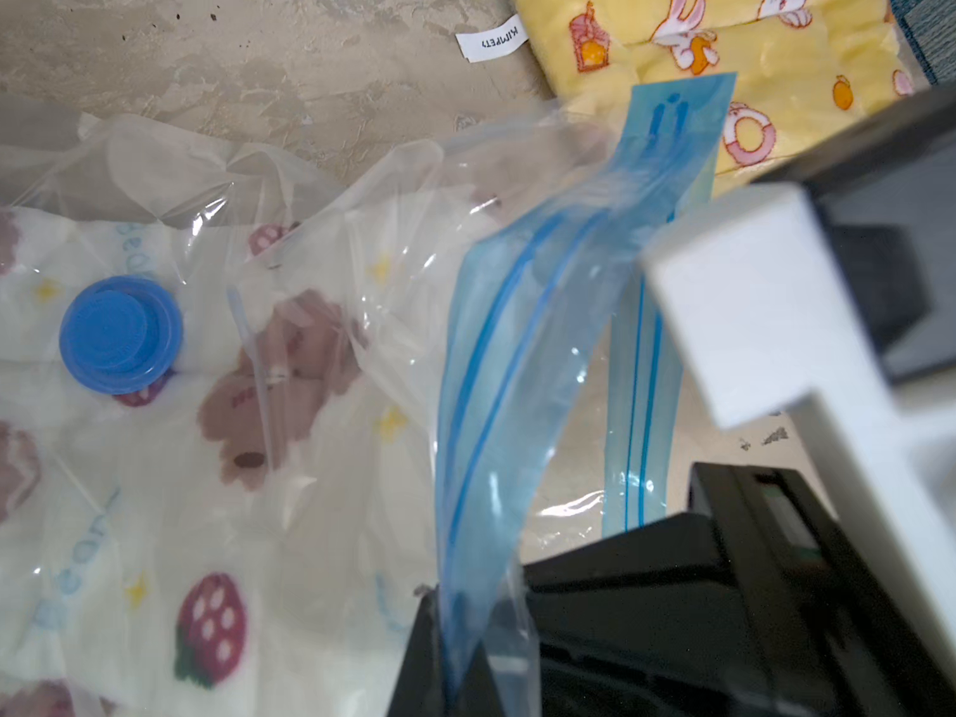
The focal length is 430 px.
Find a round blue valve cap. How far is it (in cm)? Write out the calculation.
Position in the image: (121, 326)
Edges: (121, 276), (121, 394)
Apparent size = 394 - 276 = 118 px
Real size: about 5.8 cm
Distance from the camera = focal length * real size / apparent size = 430 * 5.8 / 118 = 21.1 cm
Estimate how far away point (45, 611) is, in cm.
18.0
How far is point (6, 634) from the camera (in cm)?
17.5
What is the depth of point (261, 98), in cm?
27.0
